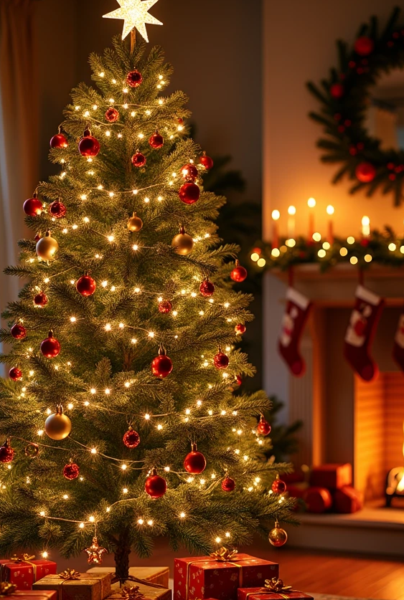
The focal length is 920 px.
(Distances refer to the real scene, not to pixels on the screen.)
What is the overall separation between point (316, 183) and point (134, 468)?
99.8 inches

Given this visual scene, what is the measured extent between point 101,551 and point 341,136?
291 centimetres

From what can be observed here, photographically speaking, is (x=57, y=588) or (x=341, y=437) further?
(x=341, y=437)

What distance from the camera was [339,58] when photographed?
5041 mm

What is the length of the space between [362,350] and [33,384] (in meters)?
2.18

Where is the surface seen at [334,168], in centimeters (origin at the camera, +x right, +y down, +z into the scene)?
(72, -72, 506)

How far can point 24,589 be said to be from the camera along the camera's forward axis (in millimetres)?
2954

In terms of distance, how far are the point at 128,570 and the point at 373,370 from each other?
6.25ft

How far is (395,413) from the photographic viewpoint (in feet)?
17.4

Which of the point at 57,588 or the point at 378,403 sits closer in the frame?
the point at 57,588

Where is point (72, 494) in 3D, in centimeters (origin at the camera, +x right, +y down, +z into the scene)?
(-43, 64, 305)

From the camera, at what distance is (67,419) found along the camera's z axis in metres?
2.70

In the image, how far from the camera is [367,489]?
5118 mm

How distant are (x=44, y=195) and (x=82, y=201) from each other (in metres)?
0.13

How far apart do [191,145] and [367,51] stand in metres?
2.06

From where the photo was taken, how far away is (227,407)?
3121 millimetres

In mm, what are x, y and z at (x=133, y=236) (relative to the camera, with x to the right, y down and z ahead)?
(-233, -215, 3152)

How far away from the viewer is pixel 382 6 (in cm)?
495

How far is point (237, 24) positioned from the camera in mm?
5773

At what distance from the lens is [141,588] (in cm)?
309
